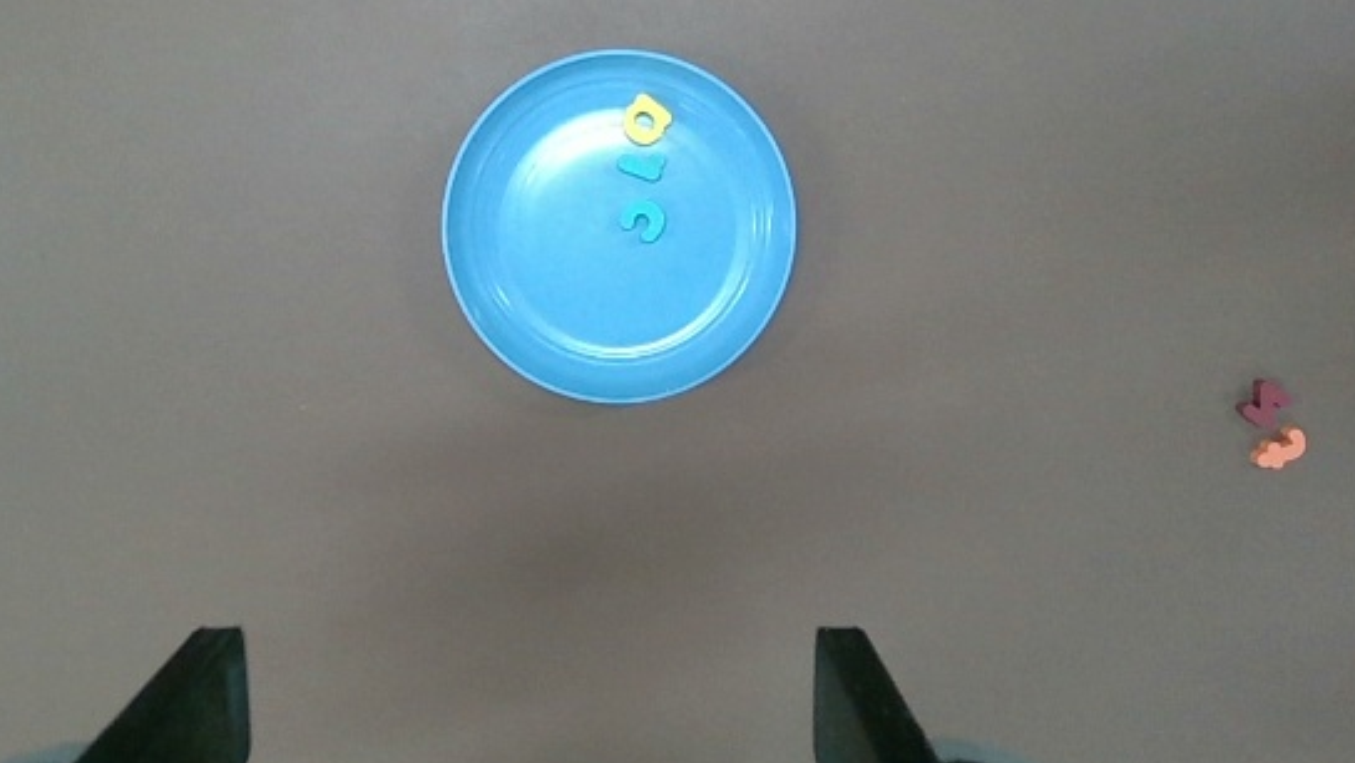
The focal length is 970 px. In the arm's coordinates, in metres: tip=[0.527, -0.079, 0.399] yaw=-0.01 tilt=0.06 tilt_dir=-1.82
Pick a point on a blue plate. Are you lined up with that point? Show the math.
Blue plate: pixel (538, 262)
Going straight down, the gripper lands at: (586, 294)
Offset right in the picture ~ -0.027 m
Offset up in the picture ~ 0.020 m
Picture right, in the arm's axes = (cos(yaw), sin(yaw)) = (cos(-0.01), sin(-0.01)) = (1.000, -0.010)
Picture up, in the arm's axes = (-sin(yaw), cos(yaw)) = (0.010, 1.000)
Move = offset right * picture right + offset up * picture up = -0.027 * (1.000, -0.010) + 0.020 * (0.010, 1.000) = (-0.027, 0.020) m
New position = tip + move = (0.527, -0.079) + (-0.027, 0.020) = (0.500, -0.059) m
Length of the move = sqrt((-0.027)**2 + 0.020**2) = 0.034 m
Lined up (within 0.02 m)? 0.034 >= 0.02, so no
